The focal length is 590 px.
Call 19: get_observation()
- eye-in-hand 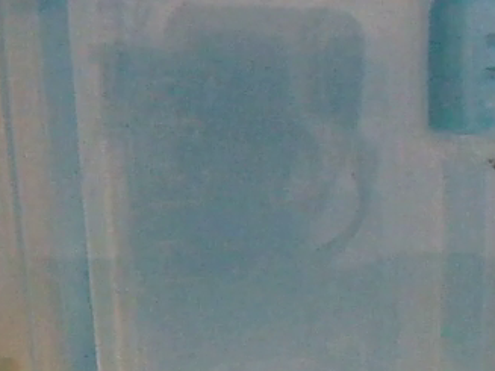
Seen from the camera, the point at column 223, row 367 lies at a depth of 205 millimetres.
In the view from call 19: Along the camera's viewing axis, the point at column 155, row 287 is 198 millimetres out.
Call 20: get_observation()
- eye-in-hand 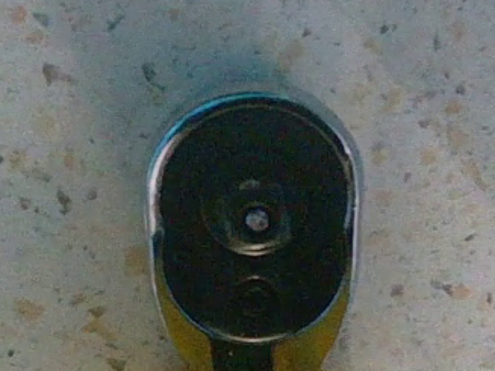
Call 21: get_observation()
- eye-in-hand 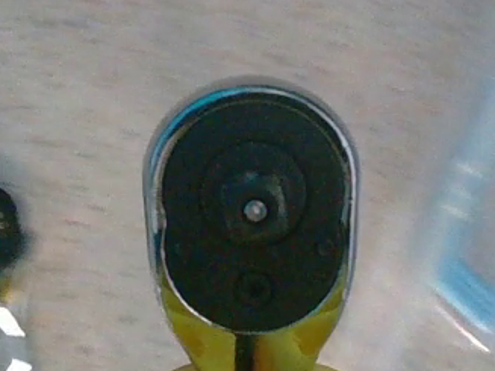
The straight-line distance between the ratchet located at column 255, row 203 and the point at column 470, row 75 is 258 millimetres.
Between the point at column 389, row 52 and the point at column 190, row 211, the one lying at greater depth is the point at column 389, row 52.
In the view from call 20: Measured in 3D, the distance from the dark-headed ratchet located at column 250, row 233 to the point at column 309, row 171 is 11 millimetres.
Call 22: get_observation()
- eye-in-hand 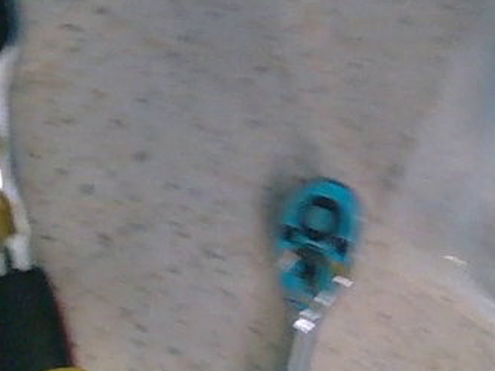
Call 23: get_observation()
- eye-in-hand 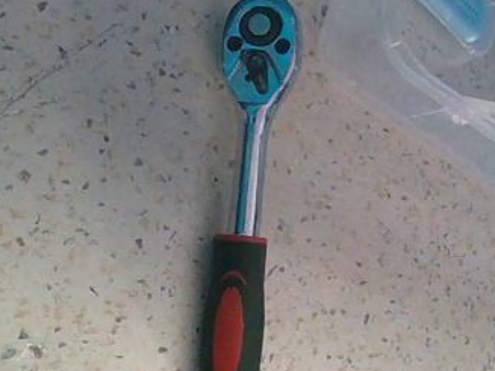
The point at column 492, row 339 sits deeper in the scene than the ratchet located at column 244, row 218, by 73 millimetres.
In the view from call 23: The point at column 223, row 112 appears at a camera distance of 211 millimetres.
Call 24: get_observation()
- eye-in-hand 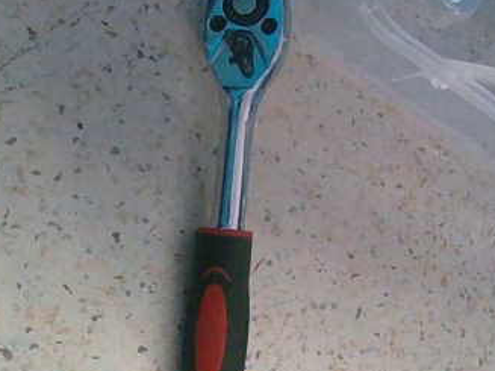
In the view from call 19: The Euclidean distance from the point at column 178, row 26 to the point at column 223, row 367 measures 116 millimetres.
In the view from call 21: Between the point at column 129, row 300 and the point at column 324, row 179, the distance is 170 millimetres.
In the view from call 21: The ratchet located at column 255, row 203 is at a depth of 71 millimetres.
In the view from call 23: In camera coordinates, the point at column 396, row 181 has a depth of 248 millimetres.
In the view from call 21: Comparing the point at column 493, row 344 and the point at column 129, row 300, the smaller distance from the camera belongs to the point at column 129, row 300.
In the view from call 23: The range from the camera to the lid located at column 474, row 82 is 278 millimetres.
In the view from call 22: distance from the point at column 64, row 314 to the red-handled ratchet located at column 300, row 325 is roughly 73 millimetres
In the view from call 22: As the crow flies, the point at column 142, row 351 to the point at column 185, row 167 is 58 millimetres.
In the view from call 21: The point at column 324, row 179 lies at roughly 71 millimetres from the camera.
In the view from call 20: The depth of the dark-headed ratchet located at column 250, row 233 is 76 millimetres.
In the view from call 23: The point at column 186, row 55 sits 206 millimetres from the camera.
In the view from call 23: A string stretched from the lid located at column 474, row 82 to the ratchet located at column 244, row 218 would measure 149 millimetres.
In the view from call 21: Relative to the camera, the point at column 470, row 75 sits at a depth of 297 millimetres.
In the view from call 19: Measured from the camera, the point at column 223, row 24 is 191 millimetres away.
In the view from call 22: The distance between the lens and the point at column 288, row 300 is 192 millimetres.
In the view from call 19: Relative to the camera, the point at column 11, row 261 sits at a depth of 195 millimetres.
